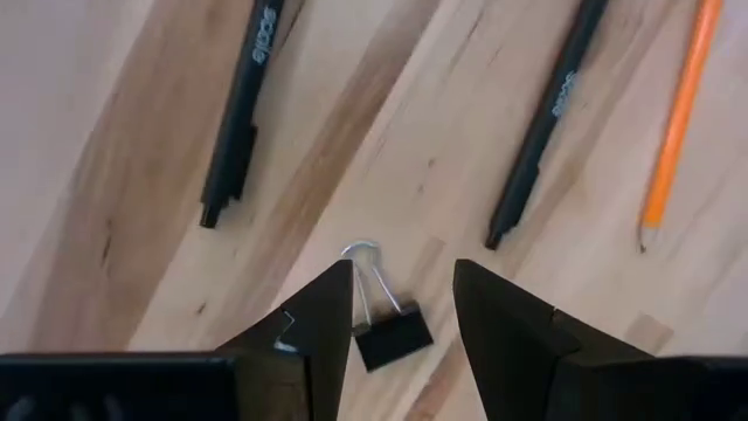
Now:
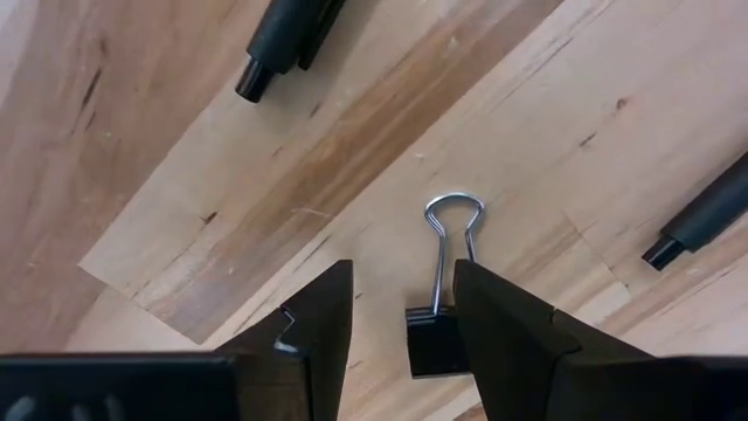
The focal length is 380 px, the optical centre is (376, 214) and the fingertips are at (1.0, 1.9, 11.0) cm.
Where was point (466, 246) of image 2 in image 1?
[375, 276]
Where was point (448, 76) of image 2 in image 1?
[324, 178]
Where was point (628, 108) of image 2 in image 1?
[436, 164]
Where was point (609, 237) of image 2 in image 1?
[461, 240]
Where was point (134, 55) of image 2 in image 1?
[130, 223]
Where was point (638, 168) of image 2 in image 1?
[459, 194]
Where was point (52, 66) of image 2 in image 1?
[79, 243]
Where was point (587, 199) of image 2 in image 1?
[437, 221]
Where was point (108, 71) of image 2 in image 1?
[115, 237]
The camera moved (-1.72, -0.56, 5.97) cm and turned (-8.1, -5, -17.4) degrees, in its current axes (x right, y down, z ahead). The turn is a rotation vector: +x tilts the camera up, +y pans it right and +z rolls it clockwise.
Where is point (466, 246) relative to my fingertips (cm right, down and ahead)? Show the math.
Same point in image 1: (375, 276)
Lens distortion: small
Corrected for the turn = (375, 276) rotated by (8.1, 5, 17.4) degrees = (397, 224)
Shift in x = 397 - 466 = -69 px
Pixels from centre = 397 - 376 = 21 px
Depth = (focal length × move right - pixels from centre × move ahead) / shift = (380 × (-1.72) - 21 × 5.97) / (-69) = (-653.6 - 125.37) / (-69) = -778.97 / (-69) = 11.3 cm
Right of the camera = (x - centre x) × depth / focal length = (466 - 376) × 11.3 / 380 = 2.7 cm
Down from the camera = (y - centre y) × depth / focal length = (246 - 214) × 11.3 / 380 = 1.0 cm
From the fingertips = (right, down, depth) - fingertips = (2.7, 1.0, 11.3) - (1.0, 1.9, 11.0) = (1.7, -0.9, 0.3) cm
Between the fingers? maybe
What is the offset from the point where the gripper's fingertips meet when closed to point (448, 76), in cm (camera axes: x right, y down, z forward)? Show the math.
Same point in image 1: (324, 178)
Lens distortion: small
Corrected for the turn = (324, 178) rotated by (8.1, 5, 17.4) degrees = (378, 115)
Shift in x = 378 - 448 = -70 px
Pixels from centre = 378 - 376 = 2 px
Depth = (focal length × move right - pixels from centre × move ahead) / shift = (380 × (-1.72) - 2 × 5.97) / (-70) = (-653.6 - 11.94) / (-70) = -665.54 / (-70) = 9.5 cm
Right of the camera = (x - centre x) × depth / focal length = (448 - 376) × 9.5 / 380 = 1.8 cm
Down from the camera = (y - centre y) × depth / focal length = (76 - 214) × 9.5 / 380 = -3.5 cm
From the fingertips = (right, down, depth) - fingertips = (1.8, -3.5, 9.5) - (1.0, 1.9, 11.0) = (0.8, -5.4, -1.5) cm
Between the fingers? no
